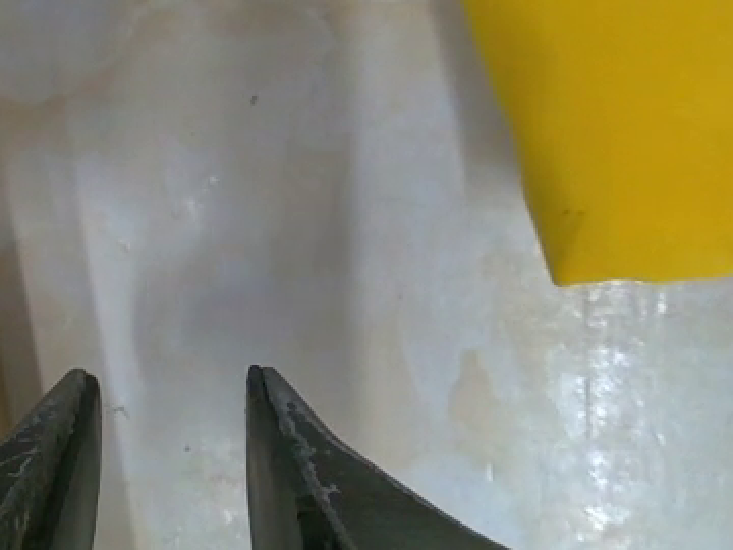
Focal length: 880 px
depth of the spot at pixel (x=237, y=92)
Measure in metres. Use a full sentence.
Measured from the camera, the spot at pixel (x=237, y=92) is 0.155 metres away.
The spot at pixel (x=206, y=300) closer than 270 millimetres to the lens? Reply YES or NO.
YES
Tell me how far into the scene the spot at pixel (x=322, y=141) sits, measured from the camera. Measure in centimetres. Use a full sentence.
Relative to the camera, the spot at pixel (x=322, y=141) sits at a depth of 15.7 centimetres.
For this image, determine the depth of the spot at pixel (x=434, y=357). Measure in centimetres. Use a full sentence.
The z-distance from the camera to the spot at pixel (x=434, y=357) is 16.5 centimetres.
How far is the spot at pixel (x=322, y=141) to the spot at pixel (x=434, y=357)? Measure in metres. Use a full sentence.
From the spot at pixel (x=322, y=141) to the spot at pixel (x=434, y=357) it is 0.044 metres.
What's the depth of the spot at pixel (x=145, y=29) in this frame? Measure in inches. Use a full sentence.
Along the camera's viewing axis, the spot at pixel (x=145, y=29) is 6.0 inches out.
